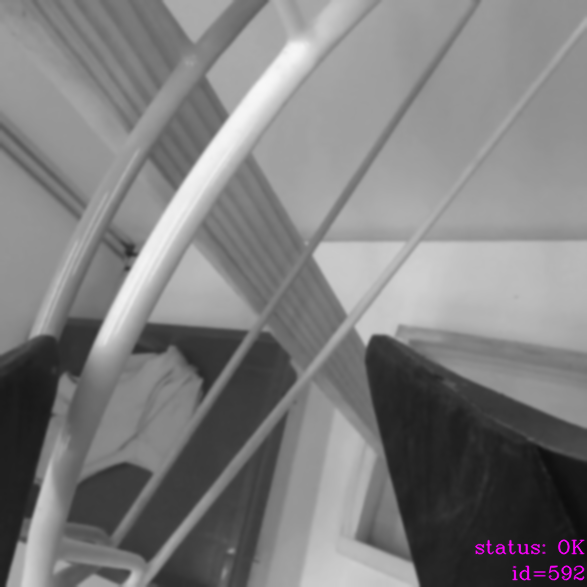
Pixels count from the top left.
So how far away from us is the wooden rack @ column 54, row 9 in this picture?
Approximately 14 centimetres.

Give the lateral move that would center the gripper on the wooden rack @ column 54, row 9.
Left: 4 centimetres.

